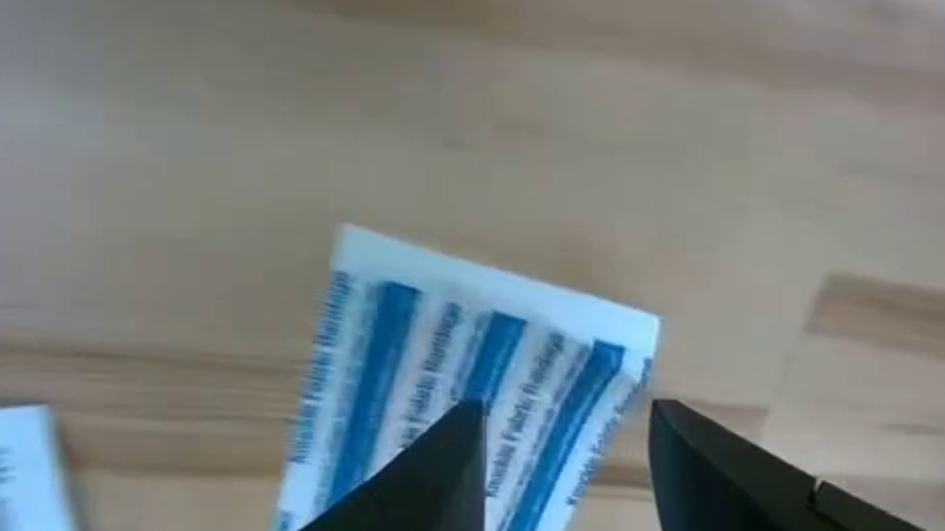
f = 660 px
In the pointing direction, the distance still to close between the jaws and the packet at (x=406, y=378) is 0.009 m.
Relative to the gripper, the packet at (x=406, y=378) is on the left.
